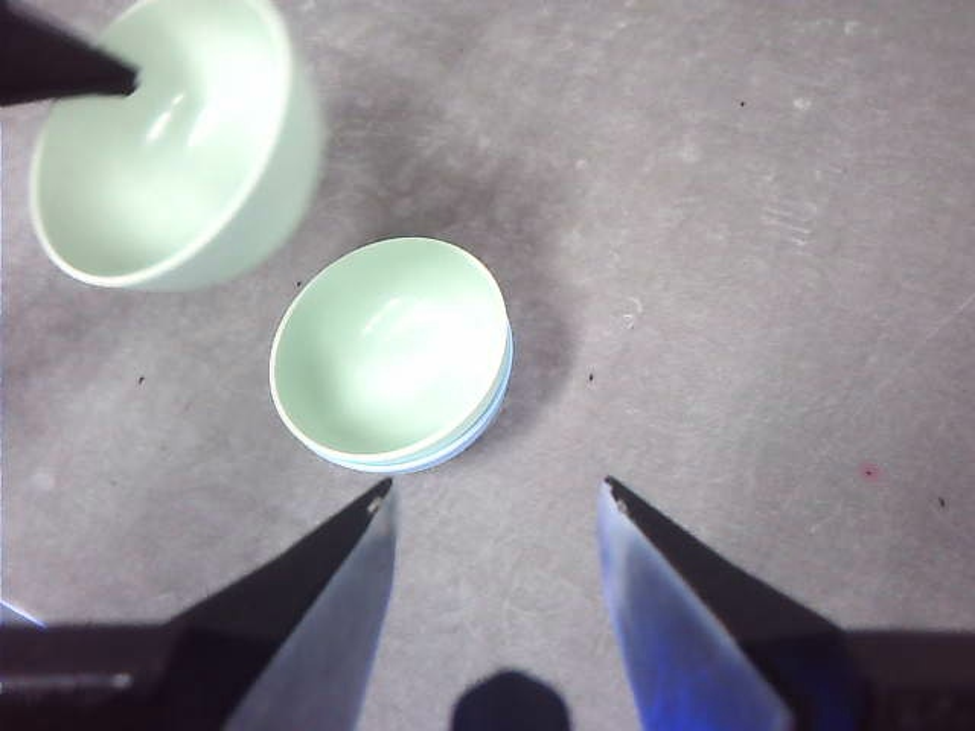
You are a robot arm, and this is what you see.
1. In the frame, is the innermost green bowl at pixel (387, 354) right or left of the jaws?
Left
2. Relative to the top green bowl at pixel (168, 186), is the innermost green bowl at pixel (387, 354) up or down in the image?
Down
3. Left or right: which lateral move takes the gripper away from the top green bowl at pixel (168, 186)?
Right
